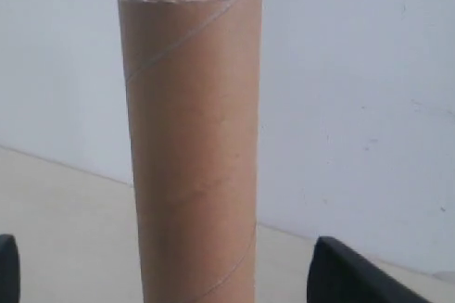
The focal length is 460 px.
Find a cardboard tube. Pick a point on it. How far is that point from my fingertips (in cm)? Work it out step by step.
Where the fingertips would meet: pixel (168, 267), depth ≈ 12.0 cm
Cardboard tube: pixel (191, 51), depth ≈ 14.5 cm
Ahead = object depth − fingertip depth = 14.5 − 12.0 = 2.5 cm
Right of the fingertips ≈ 0.7 cm
Down from the fingertips ≈ -6.2 cm
Total distance = √(ahead² + right² + down²) = √(2.5² + 0.7² + (-6.2)²) = 6.7 cm
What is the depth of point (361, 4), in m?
0.37
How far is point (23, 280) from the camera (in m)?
0.45
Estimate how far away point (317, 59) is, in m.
0.41
